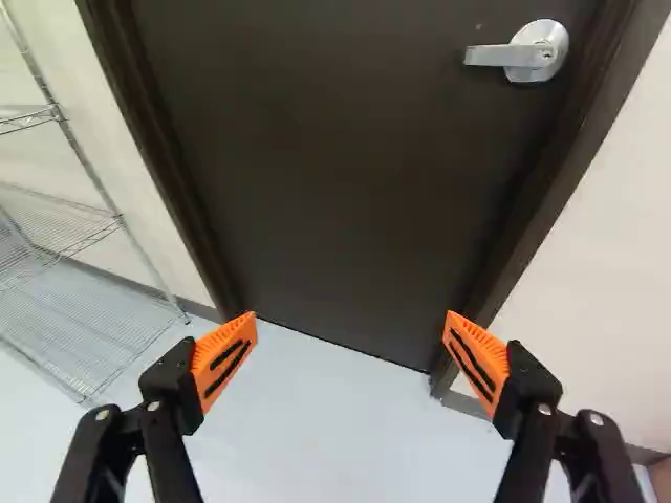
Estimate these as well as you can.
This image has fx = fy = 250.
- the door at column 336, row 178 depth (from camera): 605 millimeters
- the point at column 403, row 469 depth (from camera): 759 millimeters
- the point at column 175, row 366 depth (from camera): 118 millimeters
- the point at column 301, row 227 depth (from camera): 740 millimeters
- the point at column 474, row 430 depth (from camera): 841 millimeters
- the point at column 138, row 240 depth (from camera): 949 millimeters
